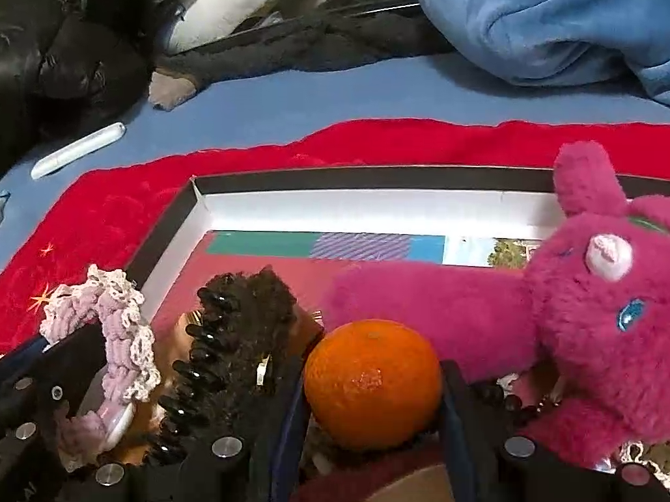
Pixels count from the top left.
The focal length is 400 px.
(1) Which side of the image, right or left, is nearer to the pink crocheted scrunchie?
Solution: left
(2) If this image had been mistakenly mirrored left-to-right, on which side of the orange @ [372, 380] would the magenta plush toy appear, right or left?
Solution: left
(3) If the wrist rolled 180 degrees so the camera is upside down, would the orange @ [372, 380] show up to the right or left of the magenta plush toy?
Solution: right
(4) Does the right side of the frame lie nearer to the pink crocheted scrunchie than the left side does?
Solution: no
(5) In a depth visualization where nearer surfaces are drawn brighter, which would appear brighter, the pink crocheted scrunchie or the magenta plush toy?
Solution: the magenta plush toy
